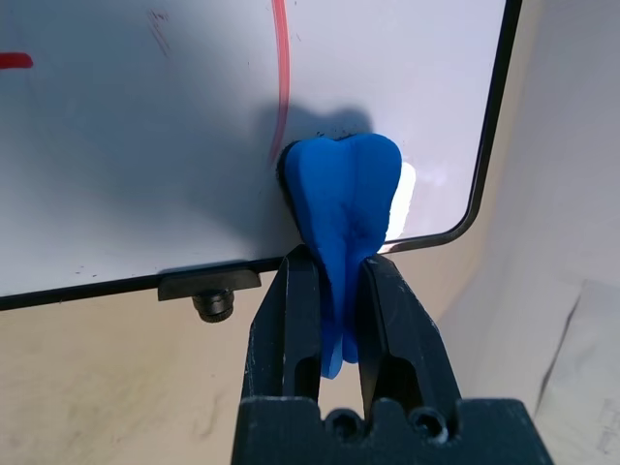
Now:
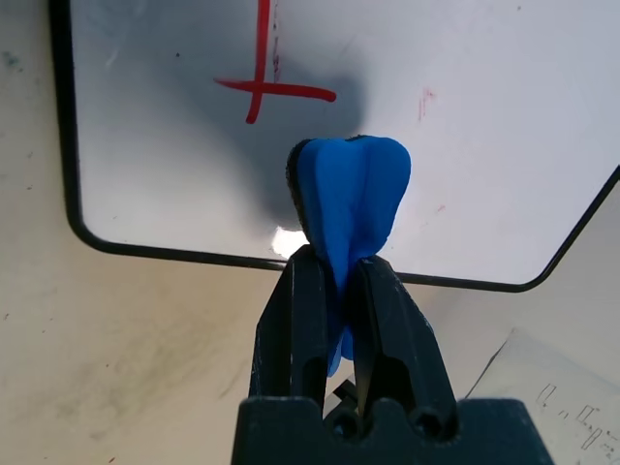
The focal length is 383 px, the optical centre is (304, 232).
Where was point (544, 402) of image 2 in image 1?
out of view
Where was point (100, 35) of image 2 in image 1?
out of view
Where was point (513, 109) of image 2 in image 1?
[349, 22]
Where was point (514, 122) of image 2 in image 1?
[359, 38]
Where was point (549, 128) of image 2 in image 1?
[414, 30]
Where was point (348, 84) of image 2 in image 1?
[110, 60]
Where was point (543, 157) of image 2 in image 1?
[426, 70]
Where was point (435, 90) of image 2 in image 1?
[227, 31]
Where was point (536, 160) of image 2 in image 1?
[417, 77]
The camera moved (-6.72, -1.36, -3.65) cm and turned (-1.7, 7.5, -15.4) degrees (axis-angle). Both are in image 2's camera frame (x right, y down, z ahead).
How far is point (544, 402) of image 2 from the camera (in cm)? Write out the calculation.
In image 1: out of view, so can't triangulate
Depth by eye: about 79.3 cm
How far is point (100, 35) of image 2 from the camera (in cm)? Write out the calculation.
In image 1: out of view, so can't triangulate
Depth by eye: about 11.2 cm
